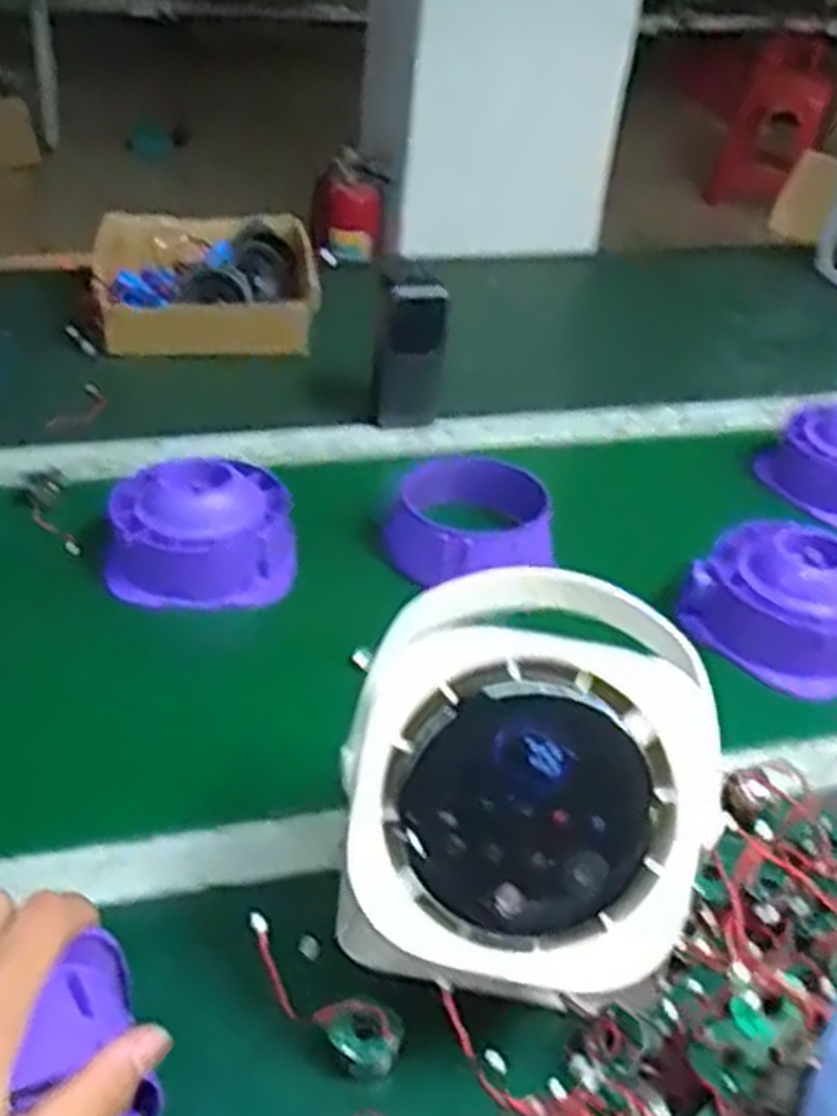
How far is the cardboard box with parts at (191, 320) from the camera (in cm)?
112.6
